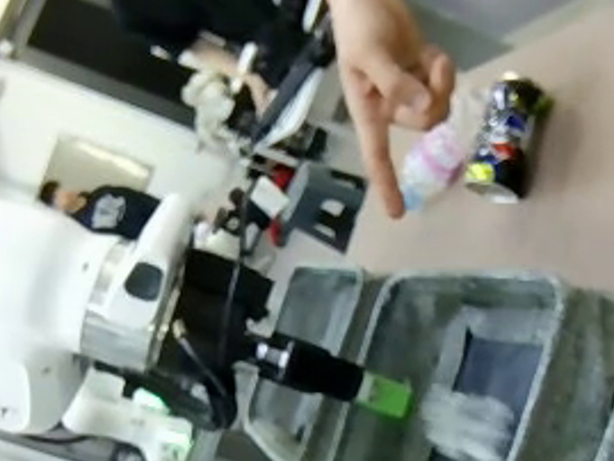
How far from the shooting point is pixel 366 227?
3.779 feet

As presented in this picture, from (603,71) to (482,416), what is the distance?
0.313 metres

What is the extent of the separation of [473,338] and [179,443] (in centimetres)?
180.9

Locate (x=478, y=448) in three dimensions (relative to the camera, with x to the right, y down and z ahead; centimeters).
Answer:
(13.5, 16.8, 62.9)

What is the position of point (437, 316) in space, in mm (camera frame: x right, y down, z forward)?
(117, 76, 744)

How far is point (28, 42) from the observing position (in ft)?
18.417

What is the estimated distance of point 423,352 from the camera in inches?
29.43

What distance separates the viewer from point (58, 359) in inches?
21.77

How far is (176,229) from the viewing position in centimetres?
53.6

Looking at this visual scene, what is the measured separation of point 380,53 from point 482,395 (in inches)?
11.32

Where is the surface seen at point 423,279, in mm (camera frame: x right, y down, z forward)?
(98, 40, 696)

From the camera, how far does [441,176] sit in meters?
0.905

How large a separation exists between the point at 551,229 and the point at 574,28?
21.7 centimetres

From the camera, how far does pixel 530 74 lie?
2.729 ft

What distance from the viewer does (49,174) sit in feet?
18.339

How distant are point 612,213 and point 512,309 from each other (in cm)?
11.6

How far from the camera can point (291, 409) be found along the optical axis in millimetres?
1065

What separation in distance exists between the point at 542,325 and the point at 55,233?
35.9cm
